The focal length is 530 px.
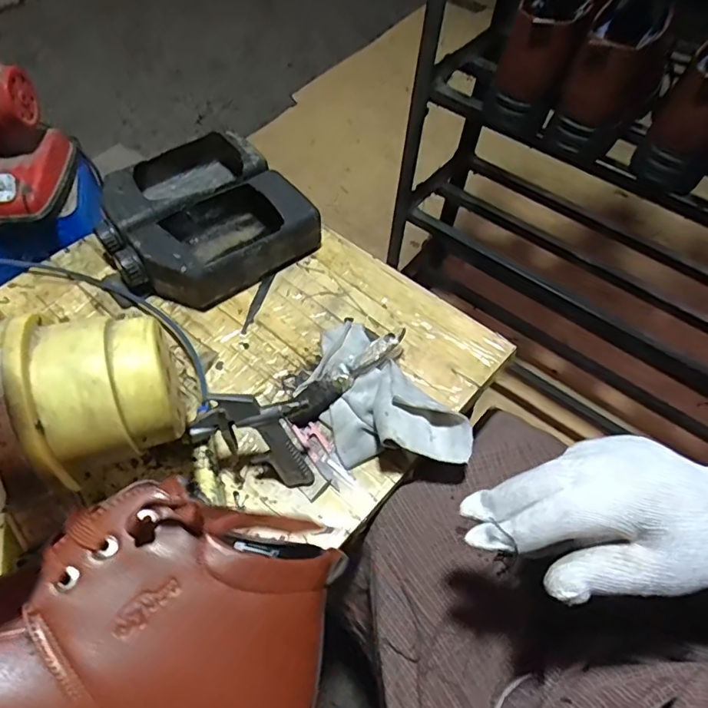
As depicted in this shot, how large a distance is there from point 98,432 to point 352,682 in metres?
0.714

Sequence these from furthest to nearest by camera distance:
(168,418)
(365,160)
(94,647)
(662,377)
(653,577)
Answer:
(365,160)
(662,377)
(168,418)
(653,577)
(94,647)

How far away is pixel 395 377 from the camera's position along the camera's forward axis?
52.2cm

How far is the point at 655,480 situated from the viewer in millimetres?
289

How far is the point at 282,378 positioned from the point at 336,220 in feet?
3.578

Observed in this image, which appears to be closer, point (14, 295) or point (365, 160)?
point (14, 295)

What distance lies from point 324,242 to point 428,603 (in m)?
0.440

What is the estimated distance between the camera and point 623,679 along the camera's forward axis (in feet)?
1.228

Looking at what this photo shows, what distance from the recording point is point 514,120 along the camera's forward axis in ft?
2.273

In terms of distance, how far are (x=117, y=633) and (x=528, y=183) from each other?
3.377 ft

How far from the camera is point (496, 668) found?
408 millimetres

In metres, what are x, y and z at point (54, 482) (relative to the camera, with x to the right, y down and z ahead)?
(-0.186, 0.080, 0.327)

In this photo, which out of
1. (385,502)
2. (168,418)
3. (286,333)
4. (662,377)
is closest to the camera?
(168,418)

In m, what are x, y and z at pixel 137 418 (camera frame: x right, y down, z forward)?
(-0.139, 0.041, 0.338)

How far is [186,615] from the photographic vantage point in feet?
0.867

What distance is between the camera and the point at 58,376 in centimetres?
32.0

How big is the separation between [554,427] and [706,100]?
671 millimetres

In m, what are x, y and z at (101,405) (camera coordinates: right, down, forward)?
(-0.156, 0.031, 0.325)

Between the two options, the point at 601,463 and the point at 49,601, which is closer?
the point at 49,601

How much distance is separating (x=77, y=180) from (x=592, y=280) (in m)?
0.961

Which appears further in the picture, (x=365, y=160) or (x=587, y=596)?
(x=365, y=160)

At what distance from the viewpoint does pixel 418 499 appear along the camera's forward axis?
491 millimetres

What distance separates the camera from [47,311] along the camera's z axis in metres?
0.608
